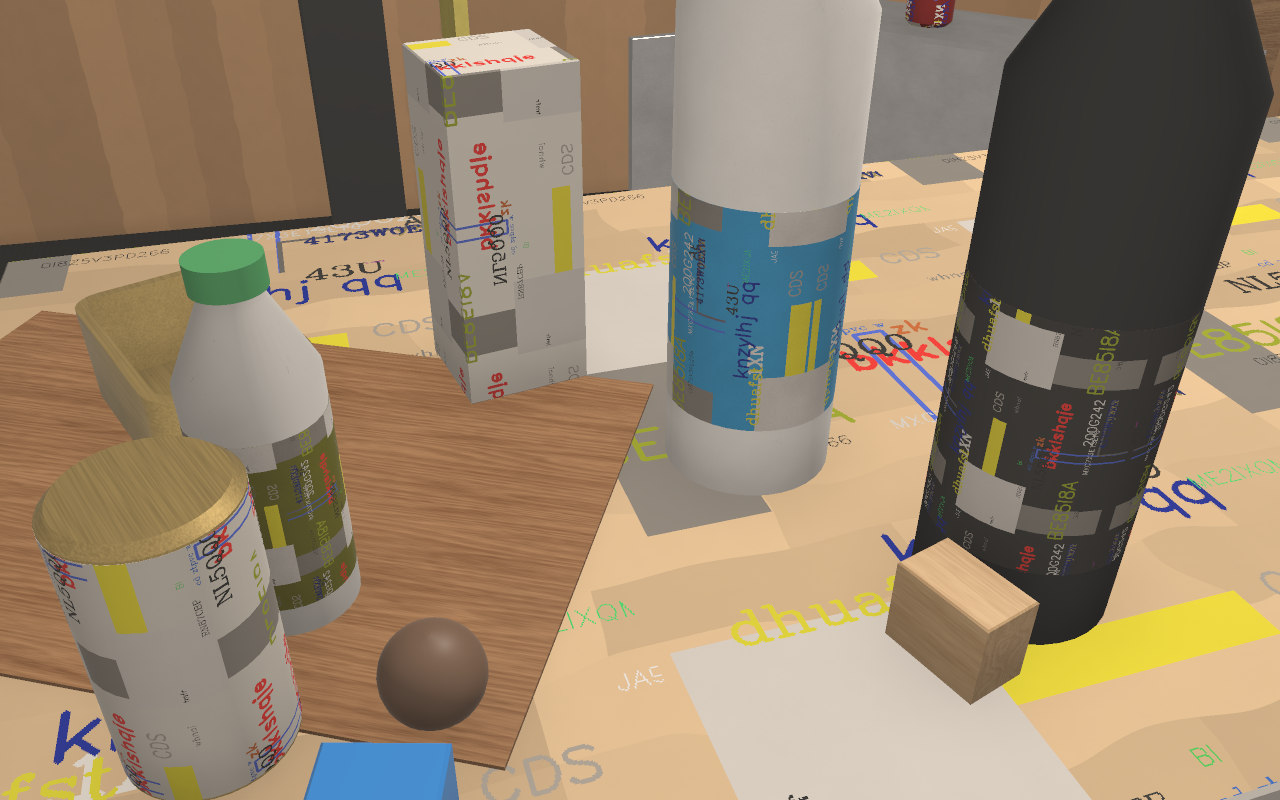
The block located at (960,619) measures 6.2 centimeters across.
The estimate for the length of the box located at (501,207) is 19.7 centimeters.
Measured from the camera, the closer of the can located at (173,613) and the ball located at (432,674) is the can.
Given the box located at (501,207) and the block located at (960,619), the farther one from the lens is the box.
The box located at (501,207) is roughly 9.3 centimeters across.
